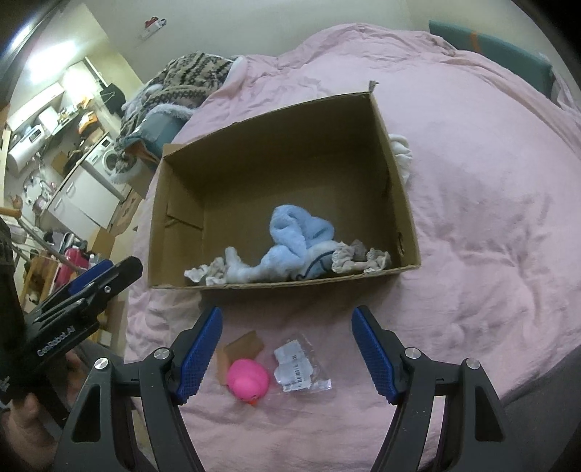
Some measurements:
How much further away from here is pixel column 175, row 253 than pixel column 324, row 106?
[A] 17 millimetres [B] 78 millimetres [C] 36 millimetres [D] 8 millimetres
[B]
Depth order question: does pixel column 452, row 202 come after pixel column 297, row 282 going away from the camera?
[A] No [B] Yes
[B]
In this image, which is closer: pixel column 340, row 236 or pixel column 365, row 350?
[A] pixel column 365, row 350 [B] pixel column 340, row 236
[A]
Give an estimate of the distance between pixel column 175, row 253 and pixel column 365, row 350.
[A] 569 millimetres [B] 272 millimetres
[B]
